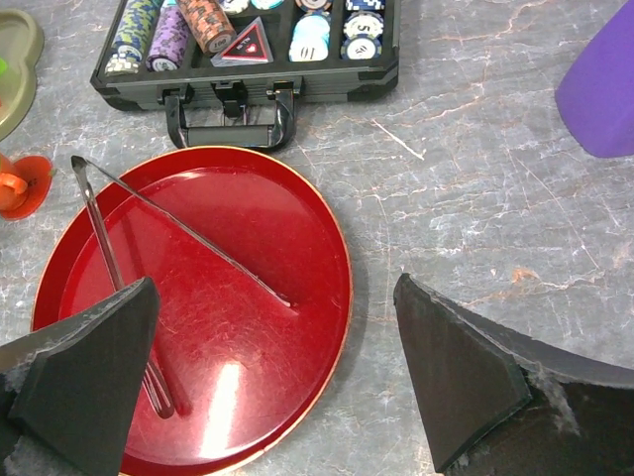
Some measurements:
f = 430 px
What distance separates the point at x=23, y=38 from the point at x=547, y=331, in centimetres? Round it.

About 73 cm, straight-line.

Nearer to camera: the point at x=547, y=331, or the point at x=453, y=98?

The point at x=547, y=331 is closest.

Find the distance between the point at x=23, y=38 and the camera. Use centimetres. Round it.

Looks like 57 cm.

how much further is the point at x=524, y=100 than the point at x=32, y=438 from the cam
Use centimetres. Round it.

Roughly 36 cm.

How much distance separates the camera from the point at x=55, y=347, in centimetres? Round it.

Somewhere near 8 cm.

